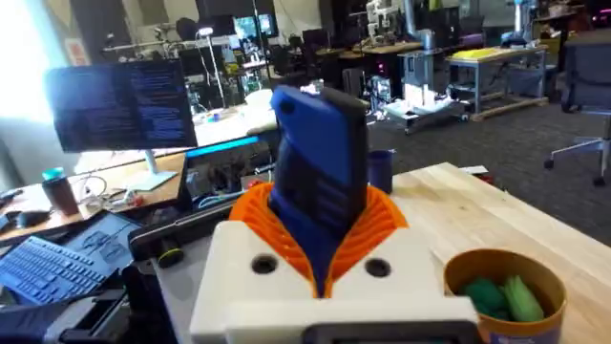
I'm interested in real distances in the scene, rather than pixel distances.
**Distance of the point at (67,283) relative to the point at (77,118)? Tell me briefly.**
Approximately 2.7 feet.

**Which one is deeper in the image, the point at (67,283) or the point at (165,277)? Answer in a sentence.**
The farther one is the point at (67,283).

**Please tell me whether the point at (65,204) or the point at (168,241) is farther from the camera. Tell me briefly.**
The point at (65,204).

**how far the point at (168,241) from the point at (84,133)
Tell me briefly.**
Somewhere around 4.2 feet.

